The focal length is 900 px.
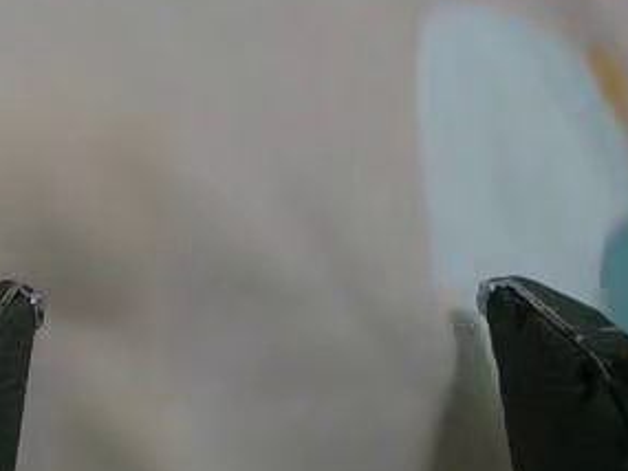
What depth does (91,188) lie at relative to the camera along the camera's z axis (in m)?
0.11

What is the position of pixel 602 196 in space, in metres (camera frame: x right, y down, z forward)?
(0.043, -0.006, 0.143)

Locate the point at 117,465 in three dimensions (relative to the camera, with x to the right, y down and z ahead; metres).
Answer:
(-0.024, 0.028, 0.107)

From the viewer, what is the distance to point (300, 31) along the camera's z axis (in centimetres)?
13.0

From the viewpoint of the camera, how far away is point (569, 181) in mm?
140

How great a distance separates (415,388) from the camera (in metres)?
0.12

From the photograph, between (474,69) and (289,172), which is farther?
(474,69)

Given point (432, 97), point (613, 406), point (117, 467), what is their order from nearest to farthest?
point (613, 406), point (117, 467), point (432, 97)

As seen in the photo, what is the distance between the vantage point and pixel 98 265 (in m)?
0.11

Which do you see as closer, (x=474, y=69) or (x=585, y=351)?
(x=585, y=351)

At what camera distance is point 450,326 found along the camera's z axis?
0.12 metres

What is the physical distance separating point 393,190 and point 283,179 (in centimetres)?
1.6

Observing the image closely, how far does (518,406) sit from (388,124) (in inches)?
1.71

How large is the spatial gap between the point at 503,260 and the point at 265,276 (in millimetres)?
35

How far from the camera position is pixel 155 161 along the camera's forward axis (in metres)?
0.11

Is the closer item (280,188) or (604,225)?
(280,188)

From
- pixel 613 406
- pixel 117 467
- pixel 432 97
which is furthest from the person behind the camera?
pixel 432 97

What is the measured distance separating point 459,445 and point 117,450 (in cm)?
4.3

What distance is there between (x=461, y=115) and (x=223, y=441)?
5.9 centimetres

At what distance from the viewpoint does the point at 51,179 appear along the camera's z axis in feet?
0.36

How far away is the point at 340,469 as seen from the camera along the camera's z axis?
0.11 m

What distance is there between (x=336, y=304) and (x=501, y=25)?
6.0 centimetres

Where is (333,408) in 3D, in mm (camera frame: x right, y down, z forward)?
(2, 21, 113)
